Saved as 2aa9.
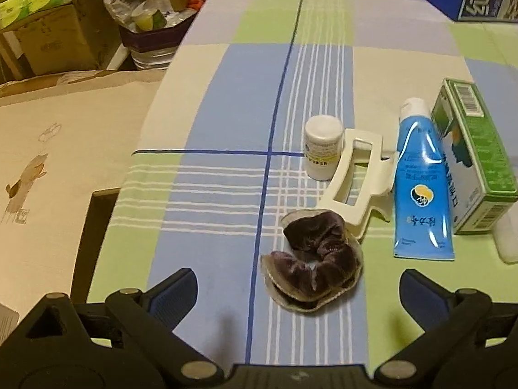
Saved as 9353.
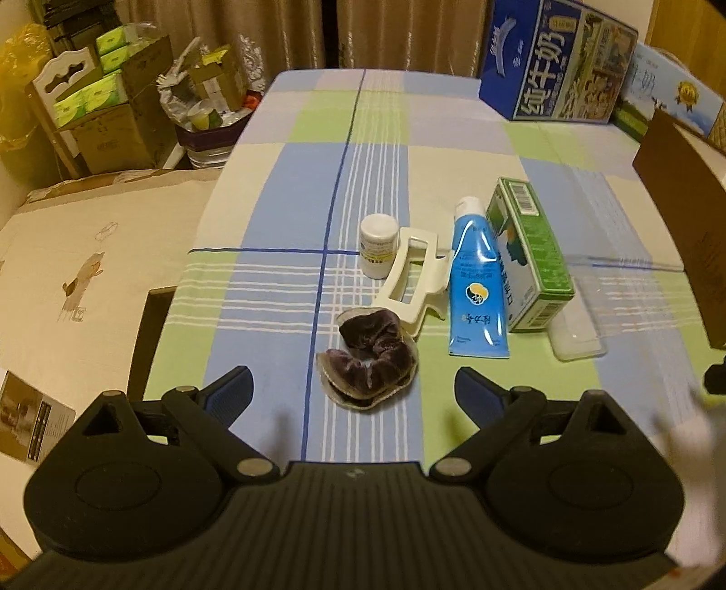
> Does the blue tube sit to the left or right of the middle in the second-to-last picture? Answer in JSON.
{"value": "right"}
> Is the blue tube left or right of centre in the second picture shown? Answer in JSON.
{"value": "right"}
